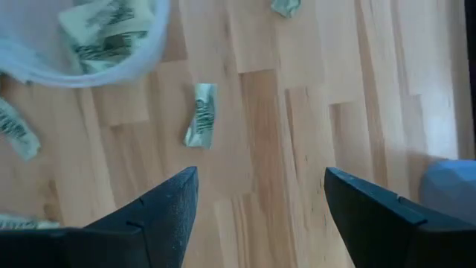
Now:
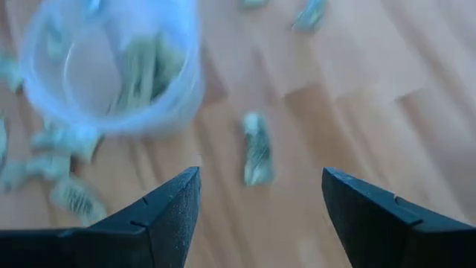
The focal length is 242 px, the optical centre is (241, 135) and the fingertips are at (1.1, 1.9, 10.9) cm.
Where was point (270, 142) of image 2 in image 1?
[215, 113]
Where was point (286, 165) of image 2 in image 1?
[223, 136]
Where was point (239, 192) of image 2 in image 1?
[177, 149]
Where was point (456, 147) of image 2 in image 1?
[356, 154]
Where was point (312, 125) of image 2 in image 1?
[257, 108]
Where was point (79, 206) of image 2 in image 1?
[9, 127]
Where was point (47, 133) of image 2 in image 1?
out of view
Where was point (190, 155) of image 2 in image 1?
[138, 110]
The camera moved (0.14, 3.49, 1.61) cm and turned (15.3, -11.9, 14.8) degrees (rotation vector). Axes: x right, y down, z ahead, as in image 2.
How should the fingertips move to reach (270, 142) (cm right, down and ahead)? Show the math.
In image 1: (215, 113)
Lens distortion: small
Without the rotation = (215, 113) rotated by (-15.3, 11.9, -14.8) degrees = (269, 179)
Parallax in y = 179 - 142 = 37 px
Pixels from centre = 179 - 135 = 44 px
Depth = (focal length × move down - pixels from centre × move ahead) / parallax = (242 × 3.49 - 44 × 1.61) / 37 = (844.58 - 70.84) / 37 = 773.74 / 37 = 20.9 cm
Right of the camera = (x - centre x) × depth / focal length = (270 - 241) × 20.9 / 242 = 2.5 cm
Down from the camera = (y - centre y) × depth / focal length = (142 - 135) × 20.9 / 242 = 0.6 cm
Offset = (right, down, depth) - fingertips = (2.5, 0.6, 20.9) - (1.1, 1.9, 10.9) = (1.4, -1.3, 10.0) cm
Between the fingers? no
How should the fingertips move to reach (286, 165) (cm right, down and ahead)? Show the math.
In image 1: (223, 136)
Lens distortion: small
Without the rotation = (223, 136) rotated by (-15.3, 11.9, -14.8) degrees = (283, 200)
Parallax in y = 200 - 165 = 35 px
Pixels from centre = 200 - 135 = 65 px
Depth = (focal length × move down - pixels from centre × move ahead) / parallax = (242 × 3.49 - 65 × 1.61) / 35 = (844.58 - 104.65) / 35 = 739.93 / 35 = 21.1 cm
Right of the camera = (x - centre x) × depth / focal length = (286 - 241) × 21.1 / 242 = 3.9 cm
Down from the camera = (y - centre y) × depth / focal length = (165 - 135) × 21.1 / 242 = 2.6 cm
Offset = (right, down, depth) - fingertips = (3.9, 2.6, 21.1) - (1.1, 1.9, 10.9) = (2.8, 0.7, 10.2) cm
Between the fingers? no
